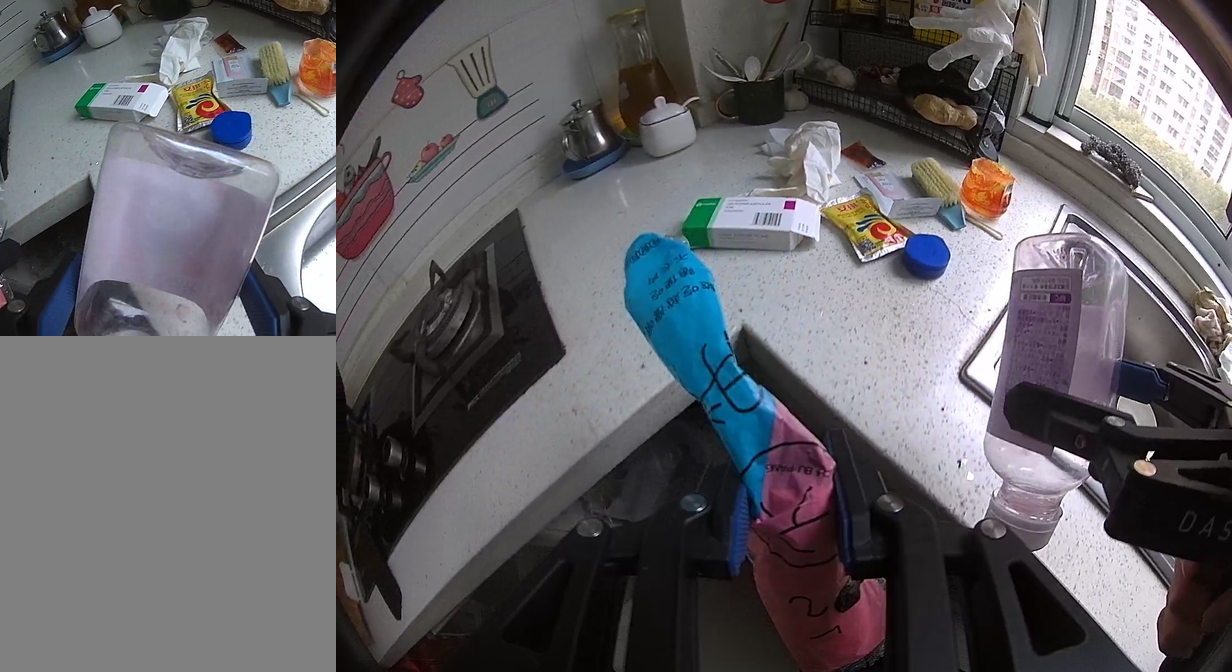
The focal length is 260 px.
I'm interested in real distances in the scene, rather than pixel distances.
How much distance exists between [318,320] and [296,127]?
0.245 meters

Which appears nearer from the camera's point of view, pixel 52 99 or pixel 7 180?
pixel 7 180

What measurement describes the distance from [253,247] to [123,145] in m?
0.060

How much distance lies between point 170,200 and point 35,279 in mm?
639

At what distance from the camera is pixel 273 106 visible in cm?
29.0

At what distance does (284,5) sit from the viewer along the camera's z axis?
322 millimetres

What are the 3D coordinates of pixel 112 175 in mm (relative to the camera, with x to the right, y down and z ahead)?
(-20, 3, 88)

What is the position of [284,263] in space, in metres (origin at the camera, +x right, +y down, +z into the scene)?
(0.100, 0.079, 0.190)

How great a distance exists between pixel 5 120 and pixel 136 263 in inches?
21.11

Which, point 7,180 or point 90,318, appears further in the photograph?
point 7,180

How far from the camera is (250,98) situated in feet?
1.015

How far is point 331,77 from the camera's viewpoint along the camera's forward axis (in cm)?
24.9

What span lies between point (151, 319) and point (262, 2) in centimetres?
54.1

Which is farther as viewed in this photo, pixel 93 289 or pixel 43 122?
pixel 43 122

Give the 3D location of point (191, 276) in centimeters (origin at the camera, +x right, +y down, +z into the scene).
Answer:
(0.9, 4.0, 8.8)

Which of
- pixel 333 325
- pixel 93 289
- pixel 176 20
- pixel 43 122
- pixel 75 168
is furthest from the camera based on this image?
pixel 176 20

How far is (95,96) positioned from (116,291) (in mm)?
326

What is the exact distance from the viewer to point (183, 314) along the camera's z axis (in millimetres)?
90

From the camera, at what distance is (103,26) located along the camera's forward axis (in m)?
0.496

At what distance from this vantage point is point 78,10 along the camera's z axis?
1.825 feet

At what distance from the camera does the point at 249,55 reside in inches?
14.44

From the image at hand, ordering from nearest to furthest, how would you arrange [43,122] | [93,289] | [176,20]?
[93,289], [43,122], [176,20]

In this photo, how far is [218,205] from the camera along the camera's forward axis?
0.282 feet
